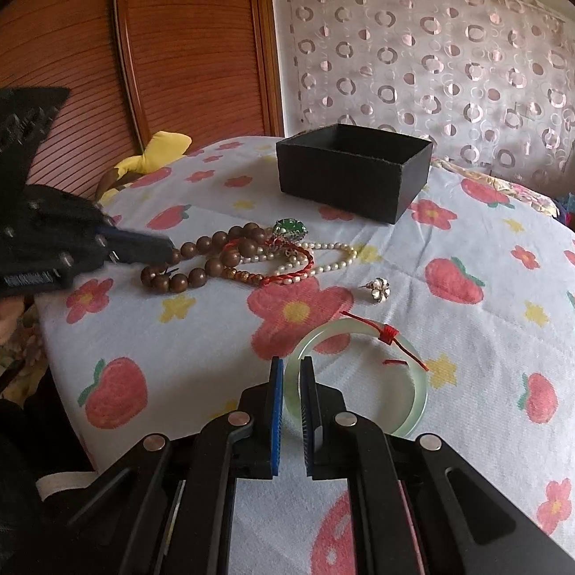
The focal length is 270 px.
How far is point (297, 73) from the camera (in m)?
1.658
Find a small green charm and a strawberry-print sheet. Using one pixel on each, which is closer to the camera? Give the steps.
Small green charm: pixel (289, 228), depth ≈ 21.5 cm
Strawberry-print sheet: pixel (500, 300), depth ≈ 15.7 cm
Depths: 15.7 < 21.5
Closer to the camera: strawberry-print sheet
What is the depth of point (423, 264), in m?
0.186
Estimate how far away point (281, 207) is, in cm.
25.5
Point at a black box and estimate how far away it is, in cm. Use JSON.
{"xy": [370, 172], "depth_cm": 19.9}
